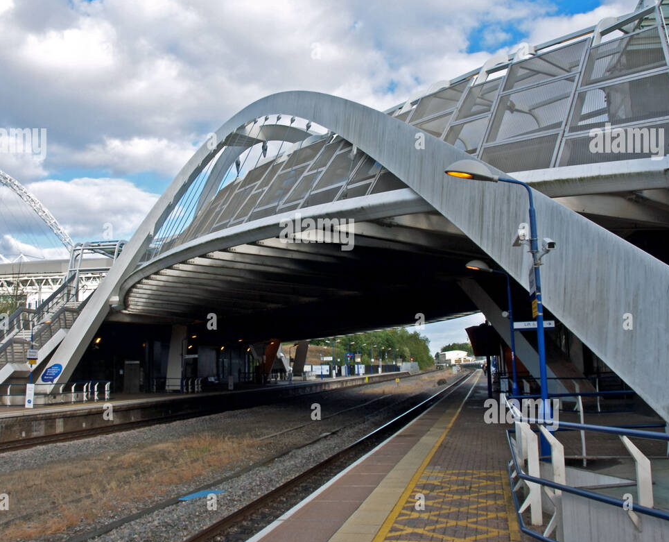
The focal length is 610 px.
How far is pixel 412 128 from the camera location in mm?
15643

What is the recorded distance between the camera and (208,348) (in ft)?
215

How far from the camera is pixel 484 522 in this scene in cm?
828

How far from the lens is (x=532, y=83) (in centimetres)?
1663

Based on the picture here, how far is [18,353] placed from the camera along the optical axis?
33796 millimetres

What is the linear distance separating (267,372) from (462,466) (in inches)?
2456

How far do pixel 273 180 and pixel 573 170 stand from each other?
12025mm

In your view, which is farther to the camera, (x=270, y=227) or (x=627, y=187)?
(x=270, y=227)

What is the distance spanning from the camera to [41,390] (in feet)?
107

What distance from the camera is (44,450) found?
19.8 meters

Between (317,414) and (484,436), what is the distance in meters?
15.0

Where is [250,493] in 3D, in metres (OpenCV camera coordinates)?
(-1.75, 4.62, 12.69)

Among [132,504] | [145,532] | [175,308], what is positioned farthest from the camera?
[175,308]

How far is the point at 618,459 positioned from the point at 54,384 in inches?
1242

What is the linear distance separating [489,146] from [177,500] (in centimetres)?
1106

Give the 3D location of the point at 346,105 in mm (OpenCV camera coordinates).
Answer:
(373, -5306, 19524)

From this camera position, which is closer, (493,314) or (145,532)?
(145,532)

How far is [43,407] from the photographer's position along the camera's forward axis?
92.3 feet

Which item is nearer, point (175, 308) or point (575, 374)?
point (575, 374)

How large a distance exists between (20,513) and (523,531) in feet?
30.0

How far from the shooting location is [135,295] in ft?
115

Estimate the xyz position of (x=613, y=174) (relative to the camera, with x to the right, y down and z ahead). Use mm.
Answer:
(5626, -1947, 12423)

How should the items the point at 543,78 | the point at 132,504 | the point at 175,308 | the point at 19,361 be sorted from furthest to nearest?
1. the point at 175,308
2. the point at 19,361
3. the point at 543,78
4. the point at 132,504
